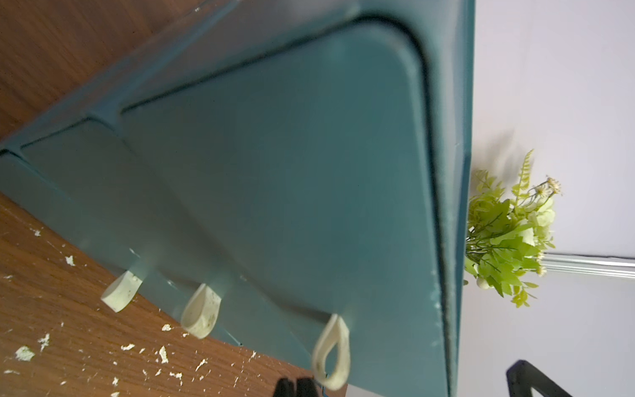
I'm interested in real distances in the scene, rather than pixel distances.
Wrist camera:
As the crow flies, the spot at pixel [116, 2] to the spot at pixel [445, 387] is 31 centimetres.
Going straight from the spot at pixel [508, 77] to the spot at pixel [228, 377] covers 54 centimetres.
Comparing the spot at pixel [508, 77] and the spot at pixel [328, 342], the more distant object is the spot at pixel [508, 77].
